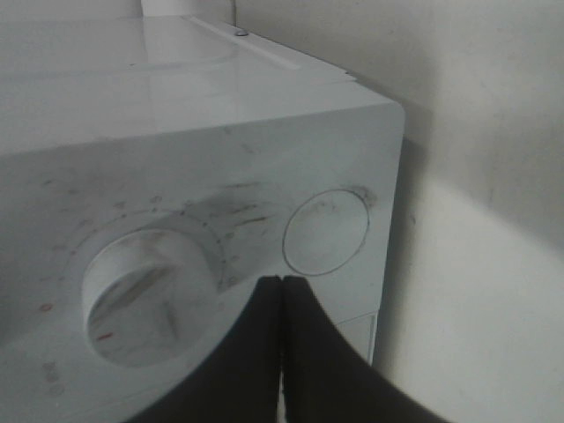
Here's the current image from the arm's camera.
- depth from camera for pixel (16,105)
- 13cm.
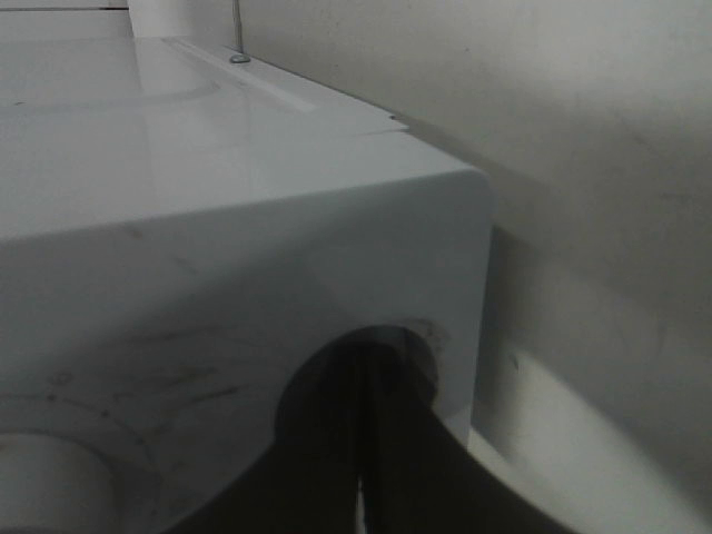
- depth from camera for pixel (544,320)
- 13cm.
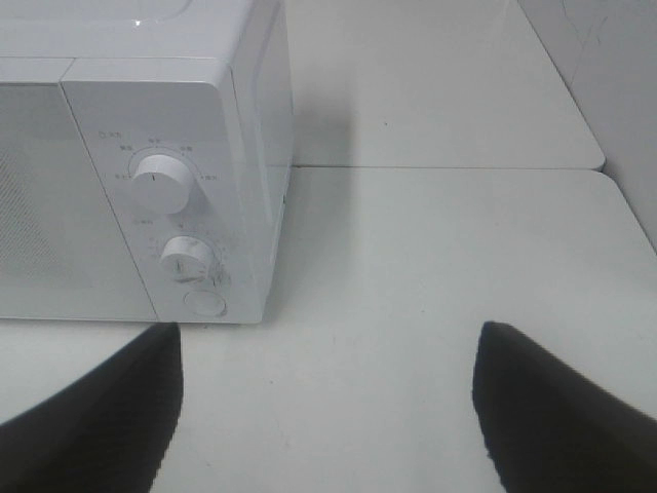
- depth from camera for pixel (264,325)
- 48cm.
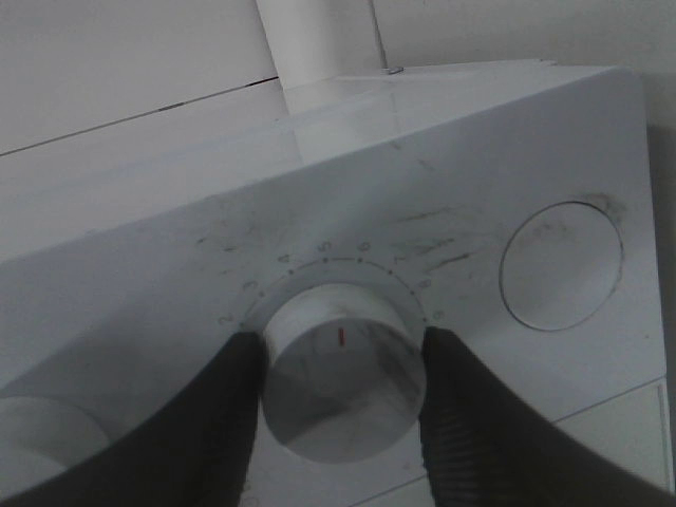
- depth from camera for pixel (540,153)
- 13cm.
